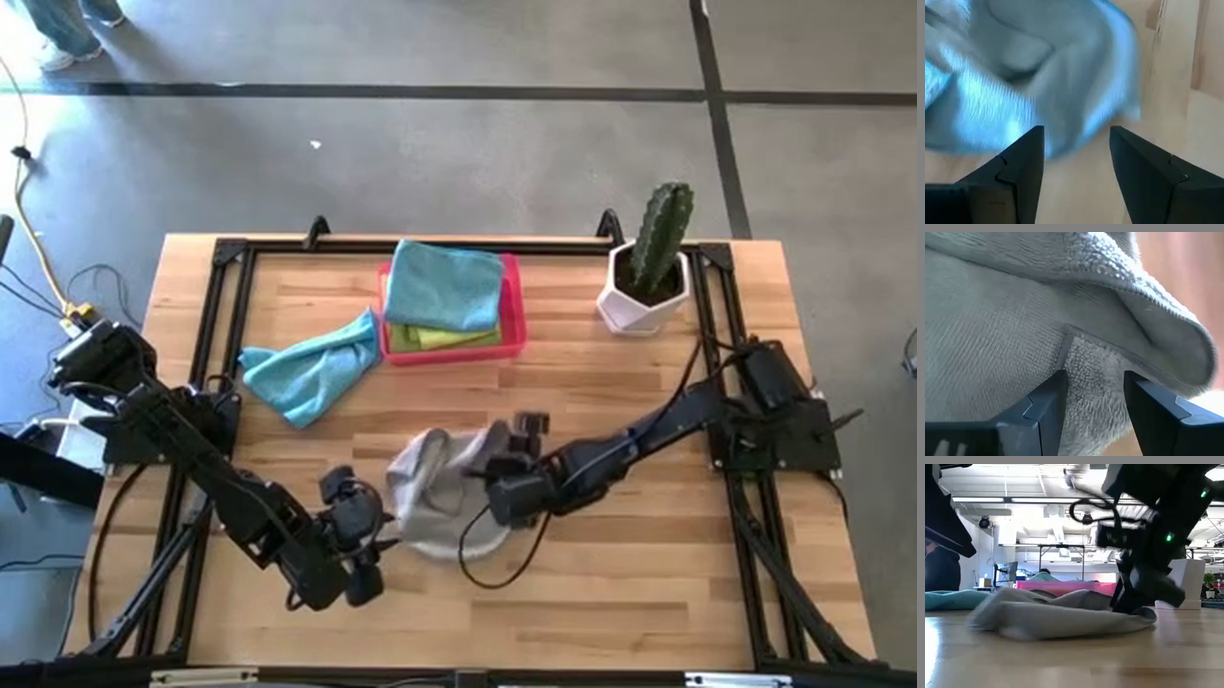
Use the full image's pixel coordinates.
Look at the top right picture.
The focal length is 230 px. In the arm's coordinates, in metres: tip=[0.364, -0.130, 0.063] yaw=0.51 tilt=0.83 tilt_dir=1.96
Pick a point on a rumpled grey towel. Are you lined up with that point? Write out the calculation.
Rumpled grey towel: at (1008, 59)
Where the gripper would land if lowered vertically: (1061, 167)
Error right in the image ≈ -0.047 m
Error up in the image ≈ 0.087 m
Image right, in the arm's axes = (cos(yaw), sin(yaw)) = (cos(0.51), sin(0.51)) = (0.873, 0.488)
Image up, in the arm's axes = (-sin(yaw), cos(yaw)) = (-0.488, 0.873)
Move = error right · image right + error up · image up = -0.047 · (0.873, 0.488) + 0.087 · (-0.488, 0.873) = (-0.083, 0.053) m
Target = tip + move = (0.364, -0.130) + (-0.083, 0.053) = (0.281, -0.077) m
Distance to move = √((-0.083)² + 0.053²) = 0.098 m
Lined up (within 0.02 m)? 0.098 ≥ 0.02, so no
